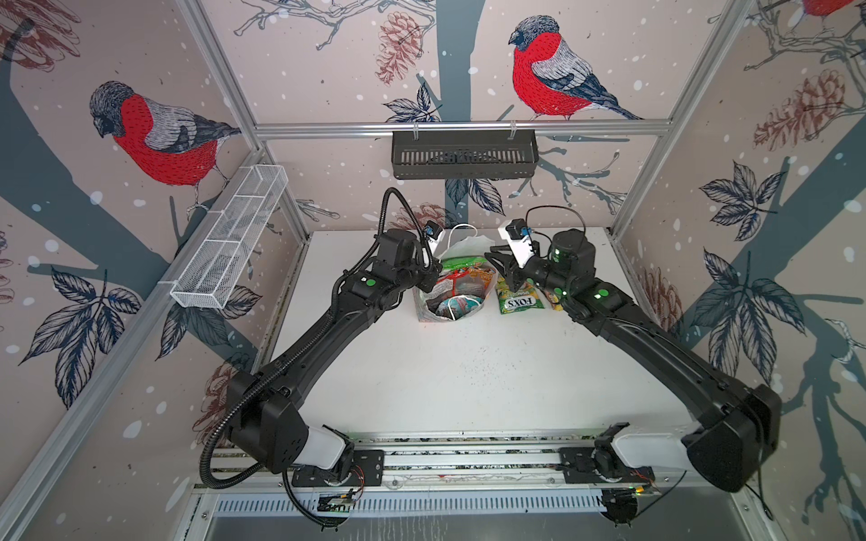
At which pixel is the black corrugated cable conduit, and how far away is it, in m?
(375, 241), 0.600 m
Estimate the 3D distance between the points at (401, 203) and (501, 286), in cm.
52.1
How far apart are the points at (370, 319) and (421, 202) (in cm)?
71.3
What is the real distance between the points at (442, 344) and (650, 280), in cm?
71.2
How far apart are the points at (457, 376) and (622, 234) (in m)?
0.846
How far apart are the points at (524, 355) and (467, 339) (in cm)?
16.7
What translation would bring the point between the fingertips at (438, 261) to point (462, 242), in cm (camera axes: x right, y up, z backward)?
6.1, 4.8, -1.9
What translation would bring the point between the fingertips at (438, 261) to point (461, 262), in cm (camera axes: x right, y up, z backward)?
5.9, -0.1, -5.7
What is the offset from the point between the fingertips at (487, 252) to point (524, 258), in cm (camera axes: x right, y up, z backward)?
6.0, -1.4, 8.7
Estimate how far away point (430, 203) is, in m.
1.188
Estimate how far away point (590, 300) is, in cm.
54.3
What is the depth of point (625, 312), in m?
0.521
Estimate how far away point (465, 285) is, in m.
0.912
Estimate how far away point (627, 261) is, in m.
1.205
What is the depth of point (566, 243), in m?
0.555
